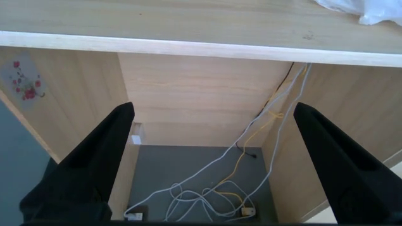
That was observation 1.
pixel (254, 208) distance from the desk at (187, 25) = 40.9 inches.
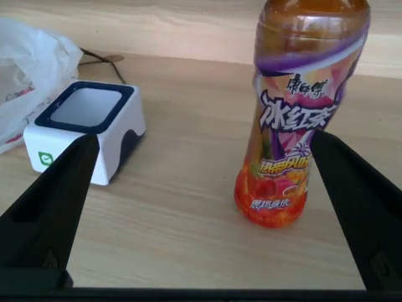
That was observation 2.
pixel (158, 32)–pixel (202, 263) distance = 20.0 inches.
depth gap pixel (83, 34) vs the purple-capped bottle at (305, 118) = 17.8 inches.
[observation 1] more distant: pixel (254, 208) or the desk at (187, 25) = Pixel (254, 208).
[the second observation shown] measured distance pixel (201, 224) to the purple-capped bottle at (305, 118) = 5.6 inches.
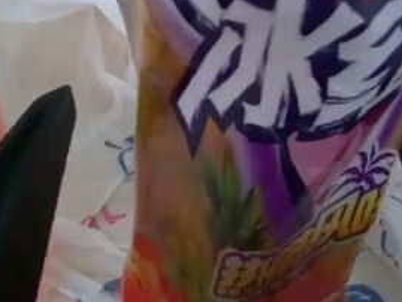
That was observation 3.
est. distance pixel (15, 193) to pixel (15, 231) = 0.3 inches.
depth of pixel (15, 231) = 3.3 inches.
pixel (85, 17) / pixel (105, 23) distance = 0.4 inches.
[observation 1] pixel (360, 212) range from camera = 3.1 inches.
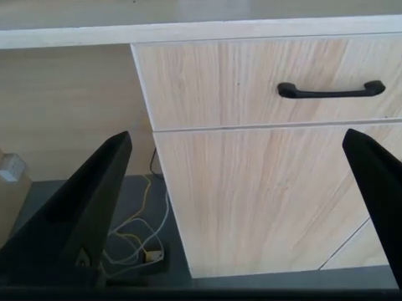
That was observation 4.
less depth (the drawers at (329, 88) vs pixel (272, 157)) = The drawers at (329, 88).
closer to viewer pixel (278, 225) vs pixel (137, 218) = Pixel (278, 225).
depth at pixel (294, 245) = 30.3 inches.
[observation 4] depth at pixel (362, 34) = 10.3 inches.
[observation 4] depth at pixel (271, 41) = 10.5 inches.
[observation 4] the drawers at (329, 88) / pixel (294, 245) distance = 23.0 inches.
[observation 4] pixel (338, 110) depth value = 13.4 inches.
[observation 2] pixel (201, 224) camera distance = 10.5 inches.
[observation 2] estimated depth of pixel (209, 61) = 23.2 inches.
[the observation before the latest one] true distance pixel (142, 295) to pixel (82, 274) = 2.3 inches.
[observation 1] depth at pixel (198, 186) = 44.3 inches.
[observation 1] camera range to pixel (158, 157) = 47.9 inches.
